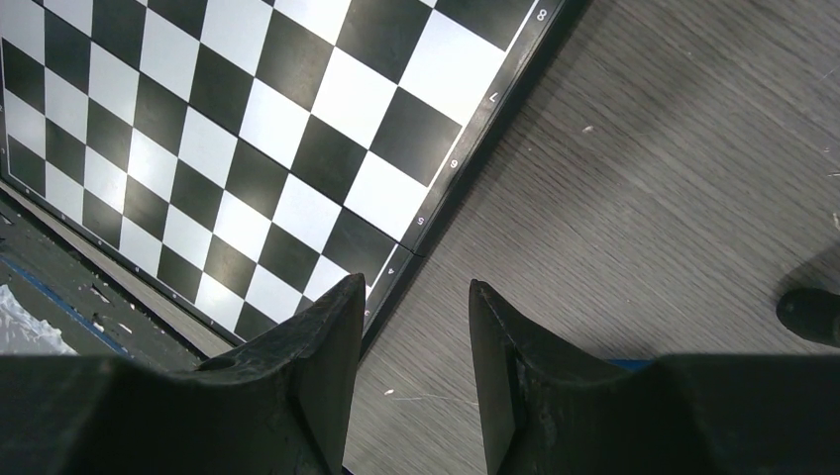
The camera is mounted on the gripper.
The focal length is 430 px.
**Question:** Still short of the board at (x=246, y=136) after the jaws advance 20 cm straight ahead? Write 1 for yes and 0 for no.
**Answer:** 0

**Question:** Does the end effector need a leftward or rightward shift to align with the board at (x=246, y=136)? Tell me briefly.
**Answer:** Hmm, left.

